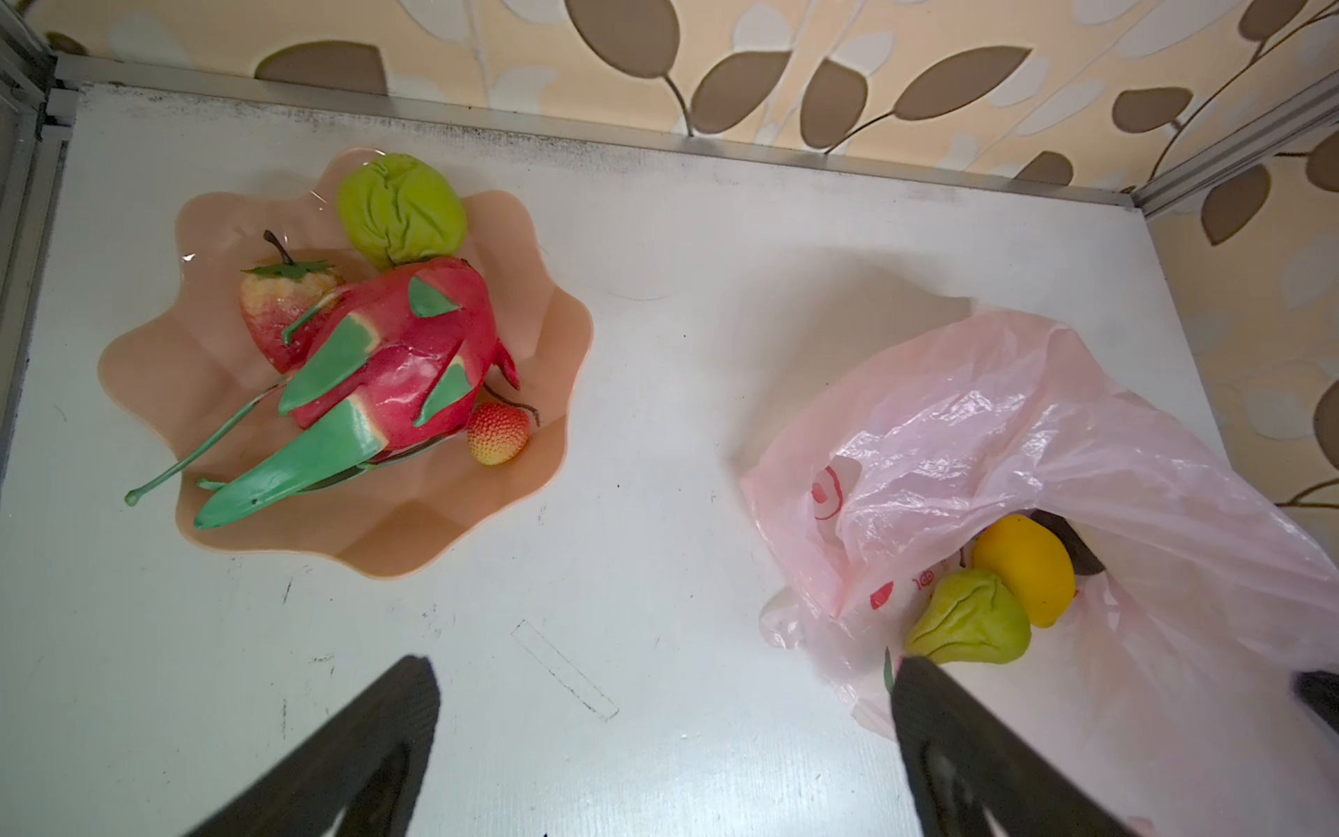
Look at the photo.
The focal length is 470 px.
- Choose right or left: where is the small red-orange fruit at (500, 434) relative to the lumpy green fruit at (971, 619) in the photo?
A) left B) right
- A
- Considering the location of the magenta dragon fruit at (406, 347), what displacement along the camera's left/right, up/down and forward/back would the strawberry at (284, 312) need to reach it?
A) 8.0 cm to the right, 2.1 cm down, 1.7 cm back B) 8.0 cm to the left, 2.1 cm down, 1.7 cm back C) 8.0 cm to the left, 2.1 cm up, 1.7 cm back D) 8.0 cm to the right, 2.1 cm up, 1.7 cm back
- A
- To get to the small red-orange fruit at (500, 434), what vertical direction in the photo does the yellow lemon need to move in?
A) down B) up
- B
- Can you tell me if the strawberry at (284, 312) is right or left of the peach dish at (507, 500) in this shot?
A) left B) right
- A
- Quick one: in the image, is the lumpy green fruit at (971, 619) down or up from the magenta dragon fruit at (406, 347)?
A) up B) down
- B
- To get the strawberry at (284, 312) over to the plastic bag at (1016, 448), would it have to go right or left in the image?
A) right B) left
- A
- To reach the yellow lemon, does the small red-orange fruit at (500, 434) need to go left or right, judging by the image?
A) right B) left
- A
- relative to the strawberry at (284, 312), is the plastic bag at (1016, 448) down or up in the photo
A) down B) up
- A
